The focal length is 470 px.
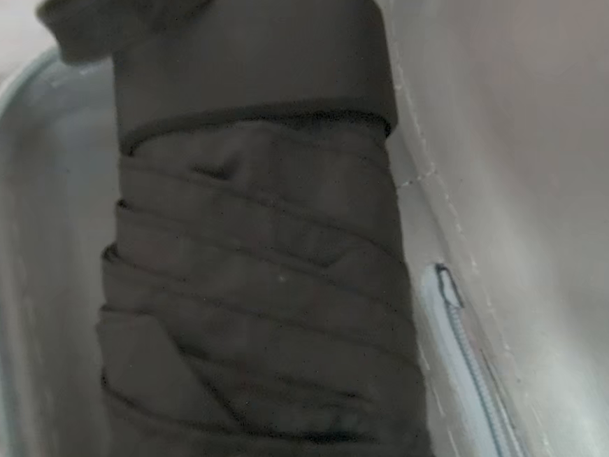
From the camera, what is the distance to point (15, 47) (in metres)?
0.12

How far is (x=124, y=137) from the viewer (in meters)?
0.07

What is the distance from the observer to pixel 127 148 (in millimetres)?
71

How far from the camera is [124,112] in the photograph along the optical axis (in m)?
0.07
